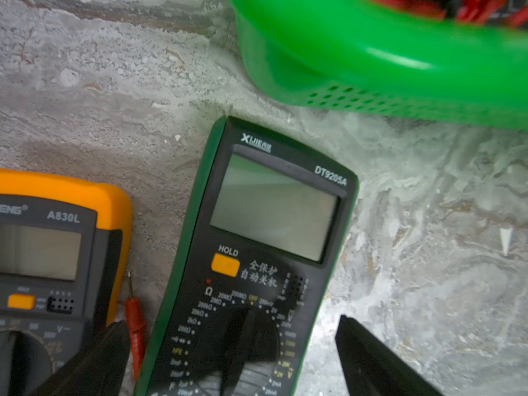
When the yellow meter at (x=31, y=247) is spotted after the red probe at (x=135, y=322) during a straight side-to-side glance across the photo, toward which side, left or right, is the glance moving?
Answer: left
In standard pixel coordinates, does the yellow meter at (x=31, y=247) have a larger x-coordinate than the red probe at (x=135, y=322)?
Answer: no
